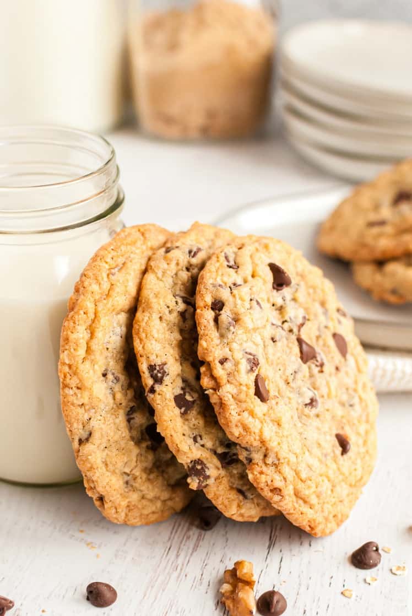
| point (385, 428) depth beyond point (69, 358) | 77 mm |
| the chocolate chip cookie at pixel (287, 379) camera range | 390 mm |
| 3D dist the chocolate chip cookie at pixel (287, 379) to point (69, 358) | 74 mm |
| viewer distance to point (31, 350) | 391 mm |
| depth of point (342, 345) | 416 mm |
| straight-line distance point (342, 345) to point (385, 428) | 51 mm |
